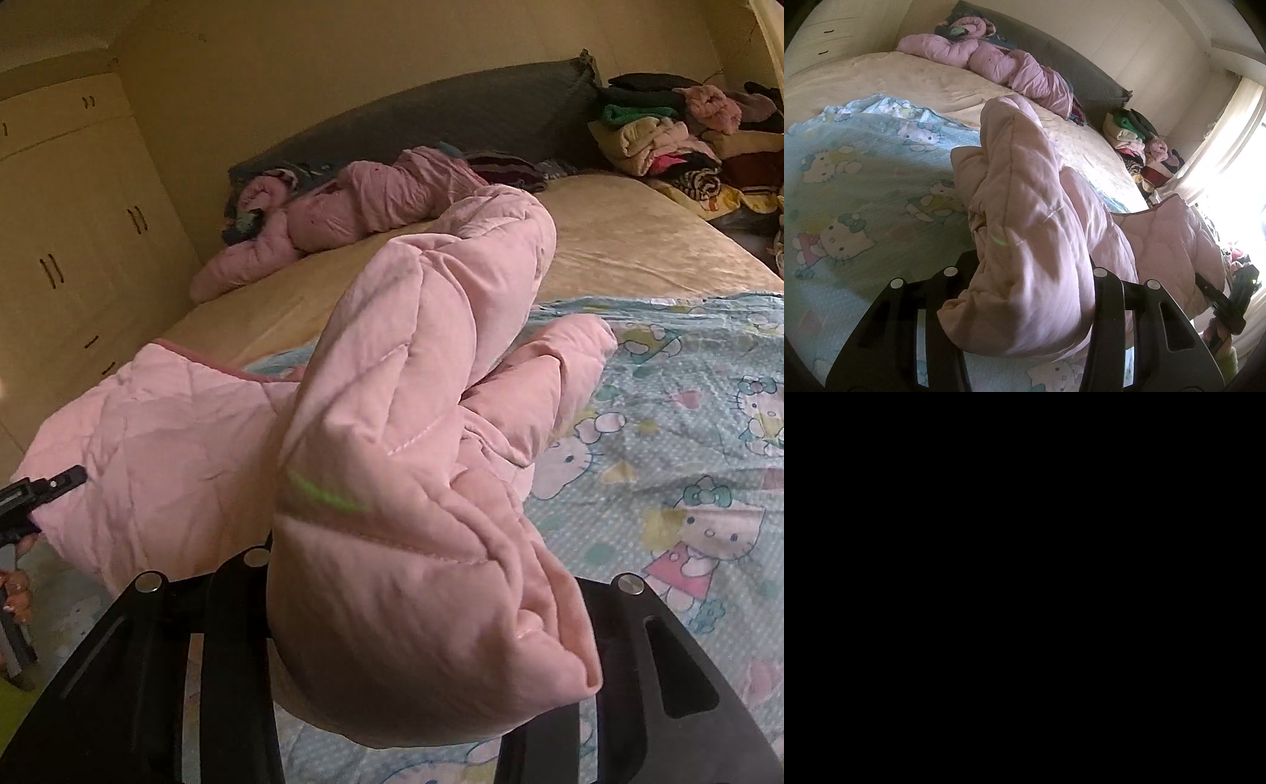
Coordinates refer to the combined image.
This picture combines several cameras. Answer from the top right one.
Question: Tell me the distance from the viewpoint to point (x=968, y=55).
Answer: 942 millimetres

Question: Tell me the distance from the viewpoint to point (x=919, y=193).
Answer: 244 millimetres

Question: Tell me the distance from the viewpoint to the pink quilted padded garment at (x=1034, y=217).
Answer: 77 millimetres

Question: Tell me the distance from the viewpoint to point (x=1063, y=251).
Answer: 71 millimetres

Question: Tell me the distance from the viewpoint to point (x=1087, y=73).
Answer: 1533 millimetres

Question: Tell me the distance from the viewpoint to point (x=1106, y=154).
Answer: 1171 millimetres

